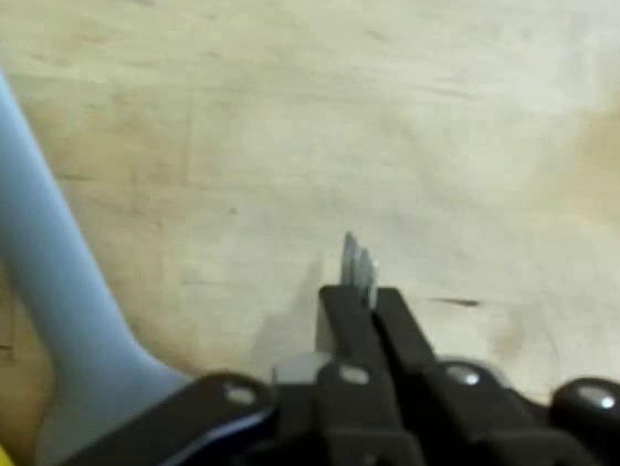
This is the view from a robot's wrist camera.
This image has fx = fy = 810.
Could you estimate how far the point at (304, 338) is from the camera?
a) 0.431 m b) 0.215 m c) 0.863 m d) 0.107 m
b)
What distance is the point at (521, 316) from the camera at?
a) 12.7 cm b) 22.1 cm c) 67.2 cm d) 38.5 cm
b)
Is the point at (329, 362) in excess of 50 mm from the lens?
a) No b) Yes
b)
